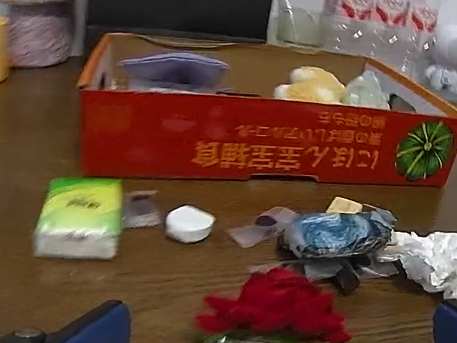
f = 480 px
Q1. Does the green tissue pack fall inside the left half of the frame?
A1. Yes

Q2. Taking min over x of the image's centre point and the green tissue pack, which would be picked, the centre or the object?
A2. The object

